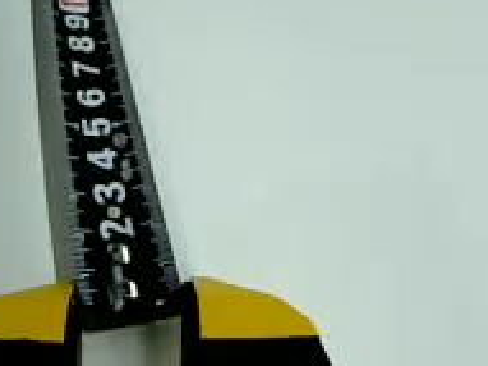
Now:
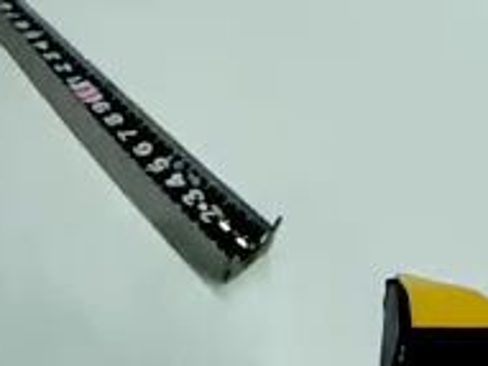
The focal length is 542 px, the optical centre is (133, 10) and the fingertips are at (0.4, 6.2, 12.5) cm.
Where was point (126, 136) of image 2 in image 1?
[81, 72]
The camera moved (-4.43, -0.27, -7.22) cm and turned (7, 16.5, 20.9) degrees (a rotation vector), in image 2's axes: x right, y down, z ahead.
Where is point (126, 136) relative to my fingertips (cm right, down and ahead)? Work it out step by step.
Same point in image 1: (81, 72)
Lens distortion: small
Corrected for the turn = (81, 72) rotated by (-7, -16.5, -20.9) degrees = (-44, 192)
Disparity in x = -44 - 126 = -170 px
Pixels from centre = -44 - 133 = -177 px
Depth = (focal length * move right - pixels from centre * move ahead) / disparity = (542 * (-4.43) - (-177) * (-7.22)) / (-170) = (-2401.06 - 1277.94) / (-170) = -3679 / (-170) = 21.6 cm
Right of the camera = (x - centre x) * depth / focal length = (126 - 133) * 21.6 / 542 = -0.3 cm
Down from the camera = (y - centre y) * depth / focal length = (136 - 10) * 21.6 / 542 = 5.0 cm
Offset = (right, down, depth) - fingertips = (-0.3, 5.0, 21.6) - (0.4, 6.2, 12.5) = (-0.7, -1.2, 9.1) cm
Is that point where the fingertips would close? no
